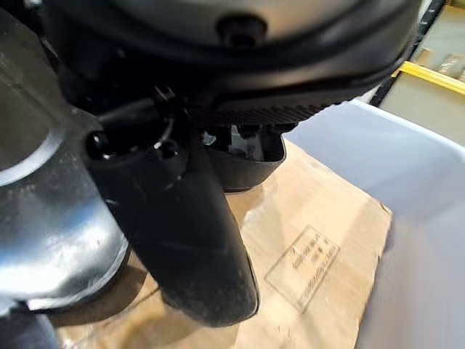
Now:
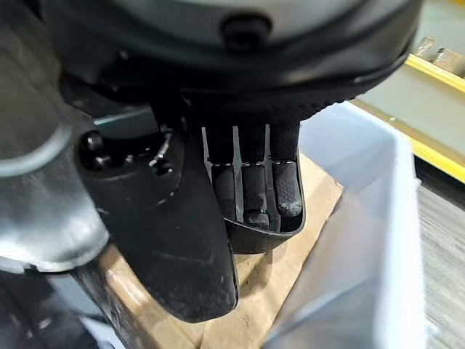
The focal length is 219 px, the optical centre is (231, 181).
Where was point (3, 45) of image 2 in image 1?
out of view
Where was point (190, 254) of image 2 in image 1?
on the gripper
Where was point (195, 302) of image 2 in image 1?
on the gripper
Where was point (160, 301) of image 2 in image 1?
on the gripper
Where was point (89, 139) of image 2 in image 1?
on the gripper
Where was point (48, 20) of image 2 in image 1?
on the gripper
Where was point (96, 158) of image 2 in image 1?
on the gripper
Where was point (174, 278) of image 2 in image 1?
on the gripper
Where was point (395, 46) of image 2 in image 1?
on the gripper
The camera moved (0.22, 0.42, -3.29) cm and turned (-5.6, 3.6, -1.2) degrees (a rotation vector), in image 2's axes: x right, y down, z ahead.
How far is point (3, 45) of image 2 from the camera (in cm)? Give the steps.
In image 1: out of view, so can't triangulate
Estimated depth ~ 10.0 cm
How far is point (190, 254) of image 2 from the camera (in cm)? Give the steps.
In image 1: it moves with the camera, so can't triangulate
Estimated depth ~ 7.1 cm
